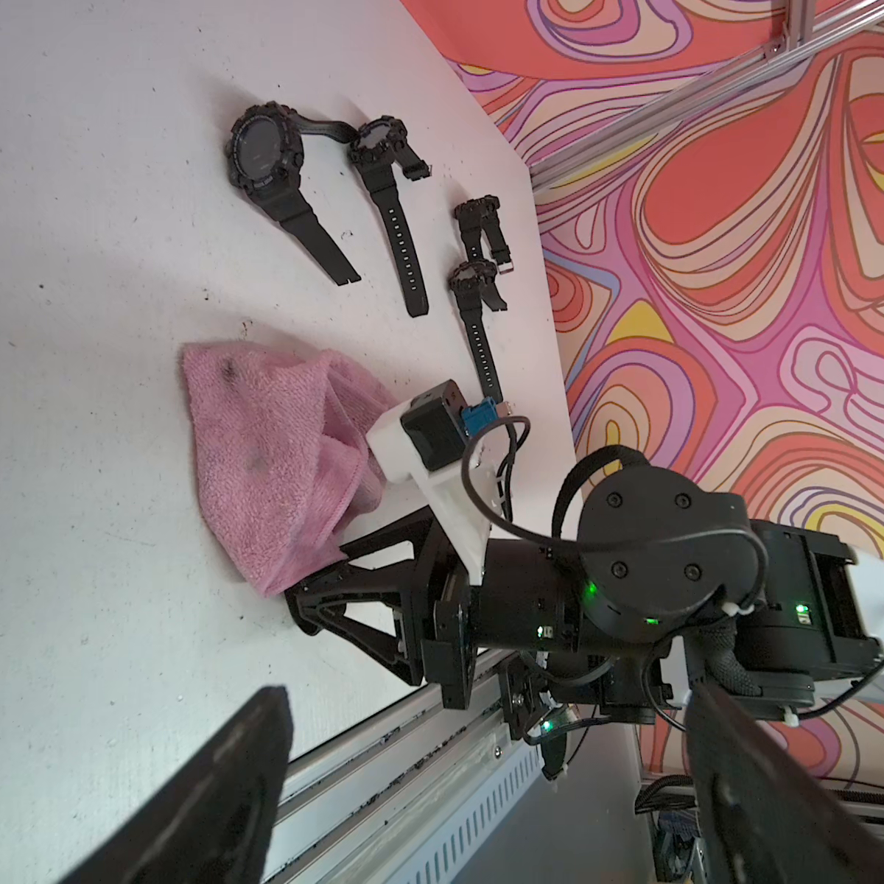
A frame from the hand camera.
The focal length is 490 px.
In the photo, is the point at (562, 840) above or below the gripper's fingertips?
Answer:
Below.
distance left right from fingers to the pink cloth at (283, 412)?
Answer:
Left 11.0cm.
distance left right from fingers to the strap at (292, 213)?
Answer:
Left 12.7cm.
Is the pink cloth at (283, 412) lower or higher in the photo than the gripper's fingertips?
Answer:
Higher.
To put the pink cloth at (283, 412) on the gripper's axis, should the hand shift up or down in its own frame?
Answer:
Down.
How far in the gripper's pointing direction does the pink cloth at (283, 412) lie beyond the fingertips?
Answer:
About 18.5cm.
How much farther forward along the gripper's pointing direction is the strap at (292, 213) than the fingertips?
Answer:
About 29.2cm.
